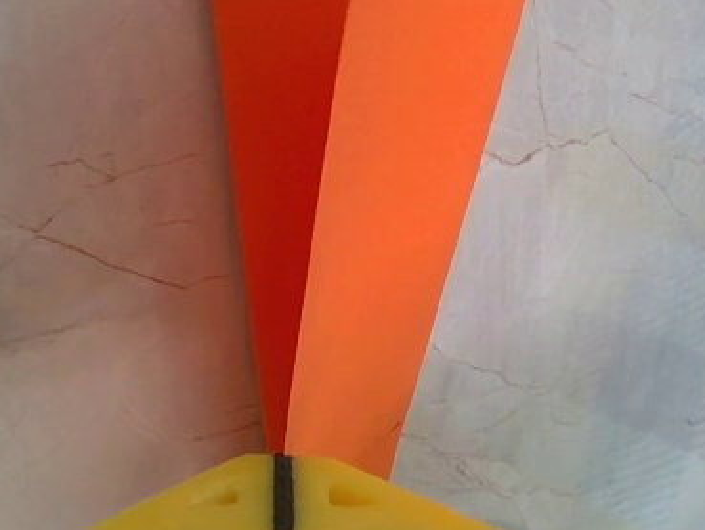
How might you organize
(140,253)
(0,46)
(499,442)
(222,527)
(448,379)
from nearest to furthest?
(222,527), (0,46), (140,253), (448,379), (499,442)

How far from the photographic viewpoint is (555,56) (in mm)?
203

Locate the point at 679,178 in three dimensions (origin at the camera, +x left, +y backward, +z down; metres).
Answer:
(-0.123, -0.294, -0.033)

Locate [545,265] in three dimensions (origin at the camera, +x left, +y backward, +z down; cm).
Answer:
(-5.7, -23.2, 0.0)

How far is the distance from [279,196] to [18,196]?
48 mm

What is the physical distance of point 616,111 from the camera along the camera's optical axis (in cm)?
23.8

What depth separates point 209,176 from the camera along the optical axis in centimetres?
12.9

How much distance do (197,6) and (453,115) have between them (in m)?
0.066

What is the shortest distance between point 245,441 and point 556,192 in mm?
121

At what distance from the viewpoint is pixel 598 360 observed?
283mm

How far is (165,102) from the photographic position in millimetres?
118

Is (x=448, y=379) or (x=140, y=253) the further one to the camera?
(x=448, y=379)

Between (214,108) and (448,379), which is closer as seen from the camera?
(214,108)

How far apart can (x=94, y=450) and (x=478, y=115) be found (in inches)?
4.34

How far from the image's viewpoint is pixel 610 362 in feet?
0.962

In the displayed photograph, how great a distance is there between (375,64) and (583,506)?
24.3 cm

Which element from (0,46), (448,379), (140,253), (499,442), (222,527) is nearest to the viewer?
(222,527)

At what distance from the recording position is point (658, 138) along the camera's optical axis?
0.268 meters

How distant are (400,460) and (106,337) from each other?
0.337ft

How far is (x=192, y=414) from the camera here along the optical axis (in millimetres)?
142

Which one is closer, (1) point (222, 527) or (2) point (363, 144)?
(1) point (222, 527)

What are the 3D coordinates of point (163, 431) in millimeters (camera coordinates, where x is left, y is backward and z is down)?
(35, -138, 31)

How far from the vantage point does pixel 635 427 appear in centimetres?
33.4
